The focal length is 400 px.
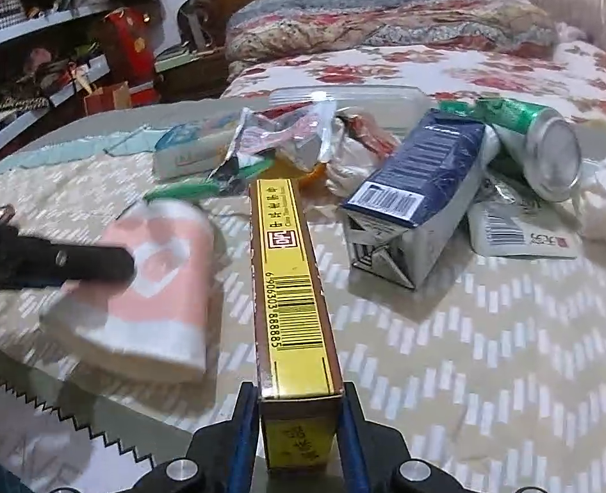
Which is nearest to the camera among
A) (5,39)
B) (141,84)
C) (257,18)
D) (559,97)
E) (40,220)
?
(40,220)

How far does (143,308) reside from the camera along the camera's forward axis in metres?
0.174

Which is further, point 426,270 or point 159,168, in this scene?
point 159,168

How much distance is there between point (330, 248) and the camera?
245 millimetres

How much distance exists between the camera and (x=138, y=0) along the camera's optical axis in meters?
1.814

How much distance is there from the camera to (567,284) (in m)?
0.199

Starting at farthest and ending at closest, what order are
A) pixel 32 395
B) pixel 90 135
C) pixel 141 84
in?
1. pixel 141 84
2. pixel 90 135
3. pixel 32 395

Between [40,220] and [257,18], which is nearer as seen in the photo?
[40,220]

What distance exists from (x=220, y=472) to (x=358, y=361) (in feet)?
0.366

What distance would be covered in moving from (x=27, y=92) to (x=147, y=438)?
1619 mm

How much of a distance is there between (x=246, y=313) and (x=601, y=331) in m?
0.199

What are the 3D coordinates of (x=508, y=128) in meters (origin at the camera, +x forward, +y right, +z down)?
(0.238, 0.140, -0.085)

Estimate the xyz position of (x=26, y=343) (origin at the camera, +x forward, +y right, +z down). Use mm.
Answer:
(207, -181, 57)

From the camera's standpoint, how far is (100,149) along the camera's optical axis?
47.6 cm

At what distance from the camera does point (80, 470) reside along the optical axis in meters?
0.139

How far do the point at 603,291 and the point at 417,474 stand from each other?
0.202m

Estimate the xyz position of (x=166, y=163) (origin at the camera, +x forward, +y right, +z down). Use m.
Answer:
(0.355, -0.128, -0.082)

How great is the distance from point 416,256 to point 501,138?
0.419 feet

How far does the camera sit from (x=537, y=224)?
244 millimetres

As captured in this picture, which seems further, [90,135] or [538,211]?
[90,135]

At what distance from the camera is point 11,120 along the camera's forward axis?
1.095 meters

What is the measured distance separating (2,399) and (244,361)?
0.155 metres

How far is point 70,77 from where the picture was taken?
4.716 ft
